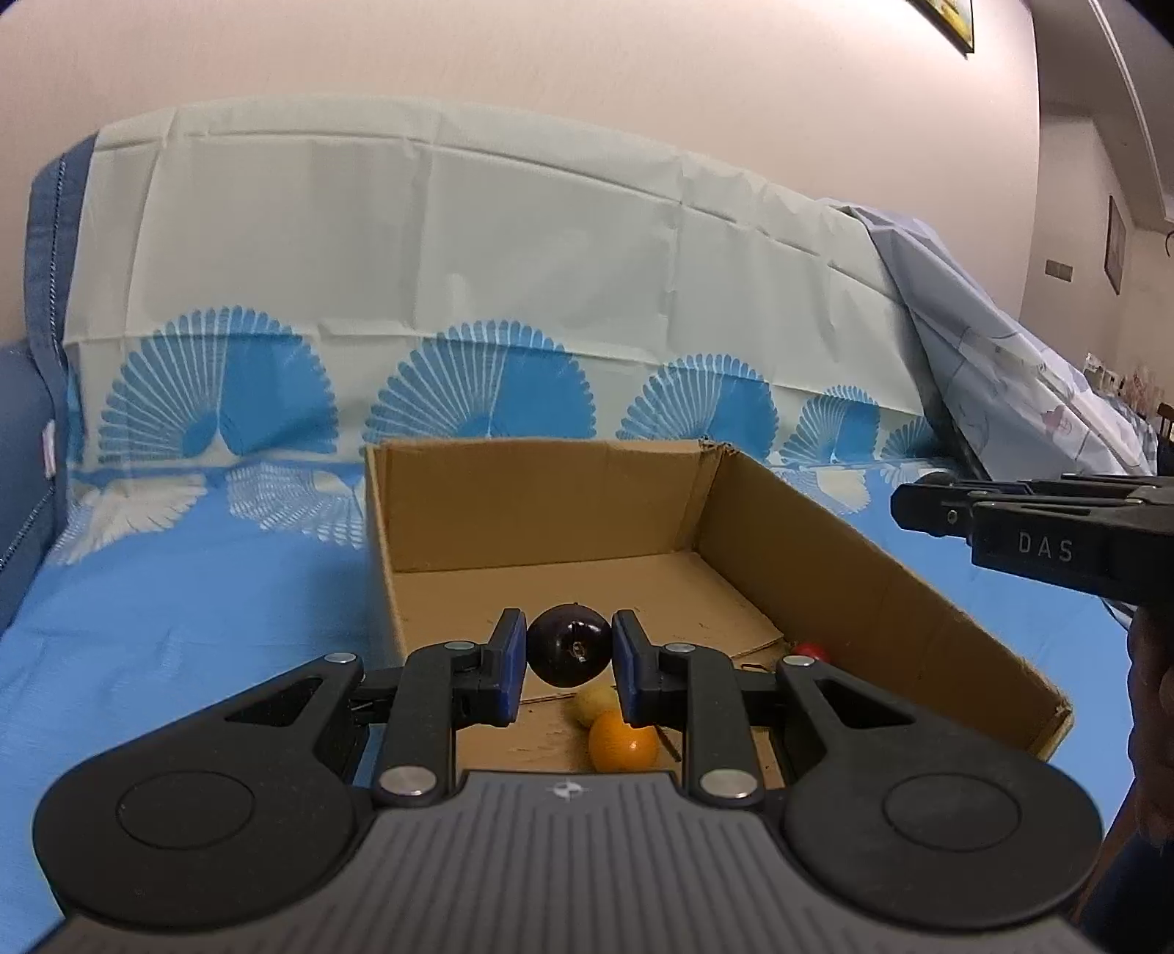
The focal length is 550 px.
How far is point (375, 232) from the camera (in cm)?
49.1
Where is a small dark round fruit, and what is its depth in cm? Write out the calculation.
Pixel: (569, 641)
Endpoints: (569, 604), (569, 687)
Apparent span = 687 − 604 = 83 px
Physical span ≈ 2.1 cm
Depth = focal length × physical span / apparent span = 550 × 2.1 / 83 = 13.9 cm
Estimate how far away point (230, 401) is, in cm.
46.9
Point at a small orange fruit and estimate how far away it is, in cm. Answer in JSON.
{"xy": [617, 746], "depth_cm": 24.7}
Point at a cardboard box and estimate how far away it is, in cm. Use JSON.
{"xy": [687, 534], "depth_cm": 46.2}
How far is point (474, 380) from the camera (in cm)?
57.3
